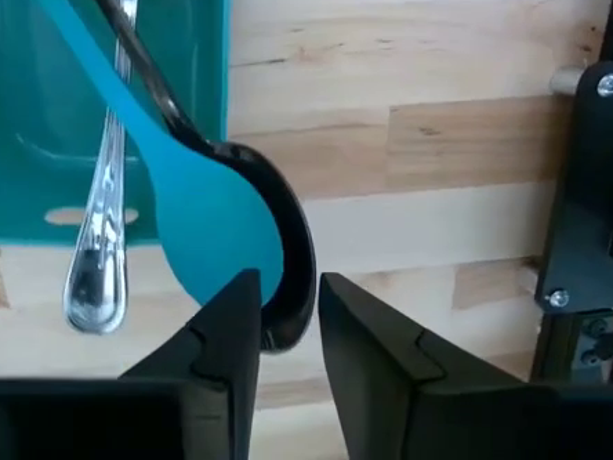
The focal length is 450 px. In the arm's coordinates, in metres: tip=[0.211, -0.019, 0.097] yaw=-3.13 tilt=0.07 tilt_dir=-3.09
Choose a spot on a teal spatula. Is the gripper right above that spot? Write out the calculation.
Teal spatula: pixel (217, 227)
Spot straight below the gripper: (282, 254)
Offset right in the picture ≈ -0.018 m
Offset up in the picture ≈ 0.003 m
Picture right, in the arm's axes = (cos(yaw), sin(yaw)) = (cos(-3.13), sin(-3.13)) = (-1.000, -0.012)
Picture up, in the arm's axes = (-sin(yaw), cos(yaw)) = (0.012, -1.000)
Move = offset right · picture right + offset up · picture up = -0.018 · (-1.000, -0.012) + 0.003 · (0.012, -1.000) = (0.018, -0.003) m
New position = tip + move = (0.211, -0.019) + (0.018, -0.003) = (0.229, -0.022) m
Distance to move = √(0.018² + (-0.003)²) = 0.018 m
Lined up (within 0.02 m)? 0.018 < 0.02, so yes
